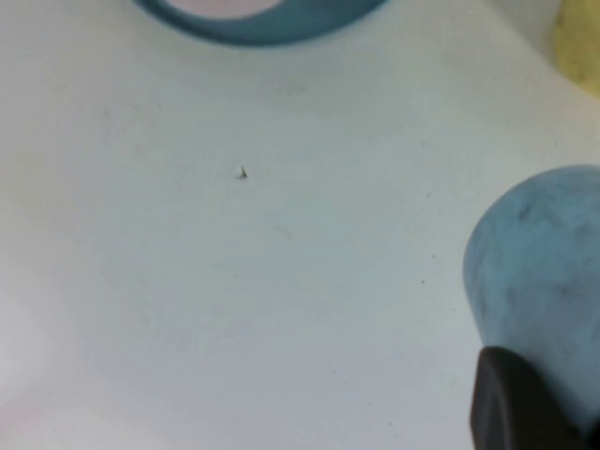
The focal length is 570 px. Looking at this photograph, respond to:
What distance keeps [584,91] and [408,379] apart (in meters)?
0.157

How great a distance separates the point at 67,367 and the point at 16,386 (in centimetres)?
3.1

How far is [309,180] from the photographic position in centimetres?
28.3

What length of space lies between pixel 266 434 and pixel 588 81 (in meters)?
0.217

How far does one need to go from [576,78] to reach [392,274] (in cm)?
12.1

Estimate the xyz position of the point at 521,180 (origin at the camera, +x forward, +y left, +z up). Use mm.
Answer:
(268, -105, 27)

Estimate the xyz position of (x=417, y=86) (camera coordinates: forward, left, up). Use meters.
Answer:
(0.281, -0.059, 0.074)

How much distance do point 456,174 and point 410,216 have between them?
1.15 inches

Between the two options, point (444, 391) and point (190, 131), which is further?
point (190, 131)

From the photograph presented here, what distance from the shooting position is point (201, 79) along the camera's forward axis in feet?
0.973

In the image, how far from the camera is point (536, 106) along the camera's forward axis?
27.1cm

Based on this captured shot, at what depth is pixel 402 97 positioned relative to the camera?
281 mm

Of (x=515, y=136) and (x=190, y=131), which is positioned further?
(x=190, y=131)

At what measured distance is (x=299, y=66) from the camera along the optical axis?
28.9 cm

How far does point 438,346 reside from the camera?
268 millimetres

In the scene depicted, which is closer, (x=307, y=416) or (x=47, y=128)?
(x=307, y=416)

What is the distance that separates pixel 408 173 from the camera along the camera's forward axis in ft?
0.907

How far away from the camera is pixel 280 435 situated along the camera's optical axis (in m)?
0.276

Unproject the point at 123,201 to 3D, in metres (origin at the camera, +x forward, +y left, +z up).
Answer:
(0.296, 0.091, 0.019)

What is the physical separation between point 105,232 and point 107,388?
0.080m

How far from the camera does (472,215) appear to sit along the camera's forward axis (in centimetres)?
27.0
